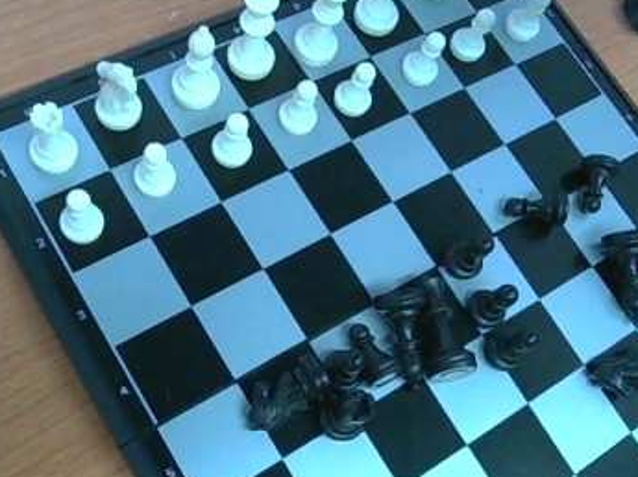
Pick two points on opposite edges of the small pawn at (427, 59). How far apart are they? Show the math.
Actual span ~ 2.1 cm
Edge pixels: (407, 80), (444, 43)
Apparent span = sqrt((444 - 407)**2 + (80 - 43)**2) = 52 px
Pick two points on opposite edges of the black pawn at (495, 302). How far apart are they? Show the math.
Actual span ~ 2.0 cm
Edge pixels: (471, 315), (516, 293)
Apparent span = sqrt((516 - 471)**2 + (315 - 293)**2) = 50 px
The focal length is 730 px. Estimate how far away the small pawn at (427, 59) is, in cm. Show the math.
Depth = focal length * actual span / apparent span = 730 * 2.1 / 52 = 29.5 cm
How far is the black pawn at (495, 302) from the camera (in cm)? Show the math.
Depth = focal length * actual span / apparent span = 730 * 2.0 / 50 = 29.2 cm
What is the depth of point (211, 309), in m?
0.268
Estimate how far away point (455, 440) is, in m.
0.269
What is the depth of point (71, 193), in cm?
24.7
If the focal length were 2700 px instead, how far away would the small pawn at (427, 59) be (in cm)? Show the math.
Depth = focal length * actual span / apparent span = 2700 * 2.1 / 52 = 109.0 cm
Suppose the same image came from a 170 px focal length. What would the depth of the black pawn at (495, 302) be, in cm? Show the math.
Depth = focal length * actual span / apparent span = 170 * 2.0 / 50 = 6.8 cm
